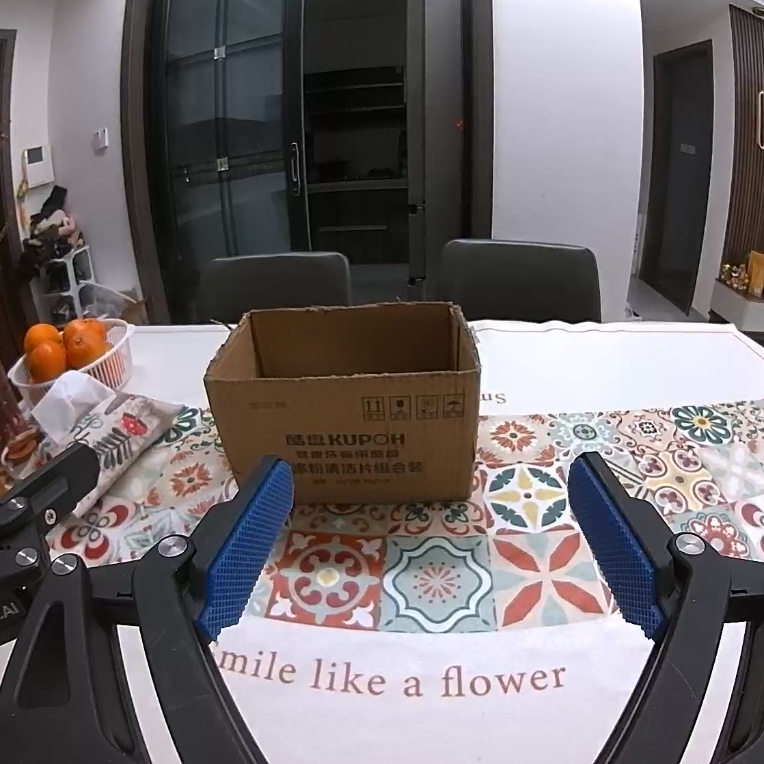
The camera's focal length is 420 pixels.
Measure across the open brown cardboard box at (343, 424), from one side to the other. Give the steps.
Physical size ≈ 20.4 cm
Opposite edges: (340, 305), (346, 504)
Apparent size = √((346 - 340)² + (504 - 305)²) = 199 px
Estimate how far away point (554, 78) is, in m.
1.244
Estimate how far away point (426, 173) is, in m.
1.634
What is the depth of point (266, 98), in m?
1.377
